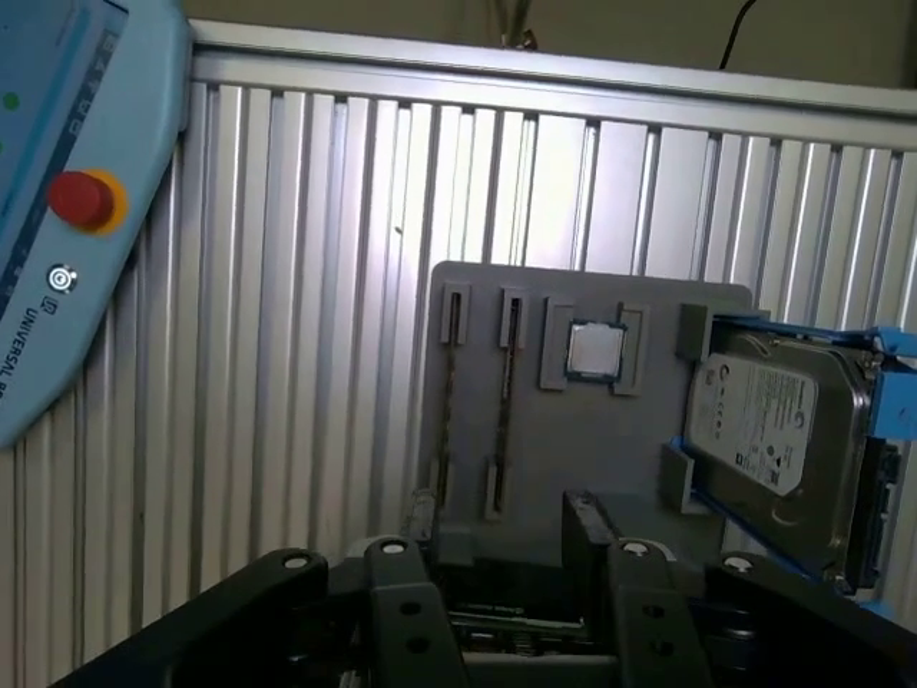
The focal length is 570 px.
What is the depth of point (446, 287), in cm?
34.1
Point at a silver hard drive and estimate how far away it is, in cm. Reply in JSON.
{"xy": [774, 429], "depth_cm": 27.3}
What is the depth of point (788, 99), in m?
0.352
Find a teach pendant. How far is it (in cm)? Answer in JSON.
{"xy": [73, 217], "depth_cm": 30.8}
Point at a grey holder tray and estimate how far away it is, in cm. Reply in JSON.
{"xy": [575, 443], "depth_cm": 37.1}
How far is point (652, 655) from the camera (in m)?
0.078
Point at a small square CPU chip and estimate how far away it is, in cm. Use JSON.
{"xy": [595, 349], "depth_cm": 35.3}
